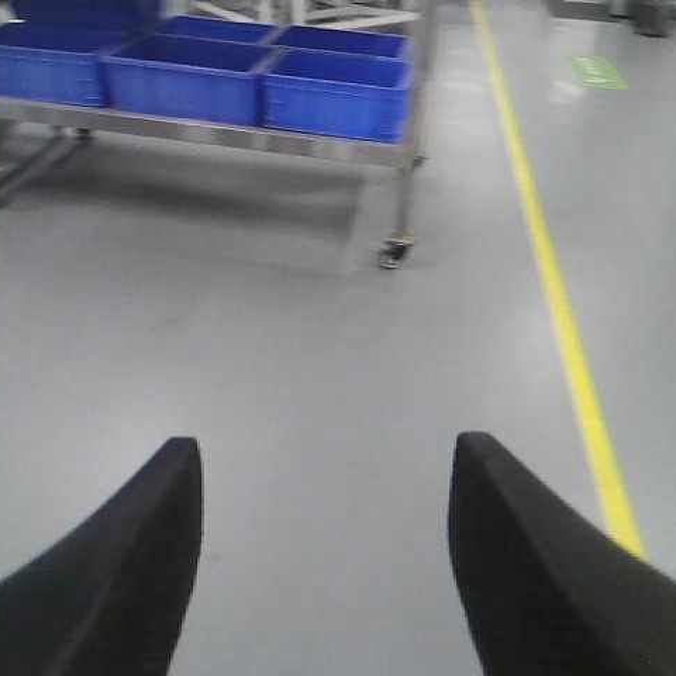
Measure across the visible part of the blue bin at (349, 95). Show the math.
True span ≈ 41.4 cm
Edge pixels: (265, 87), (407, 102)
Span in pixels = sqrt((407 - 265)^2 + (102 - 87)^2) = 143 px
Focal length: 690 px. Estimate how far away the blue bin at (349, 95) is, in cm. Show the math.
Distance = focal length * true span / span in pixels = 690 * 41.4 / 143 = 199.8 cm
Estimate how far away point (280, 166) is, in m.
2.835
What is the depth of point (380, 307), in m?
2.014
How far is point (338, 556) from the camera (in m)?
1.299
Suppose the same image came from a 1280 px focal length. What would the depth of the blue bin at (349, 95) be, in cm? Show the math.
Distance = focal length * true span / span in pixels = 1280 * 41.4 / 143 = 370.6 cm
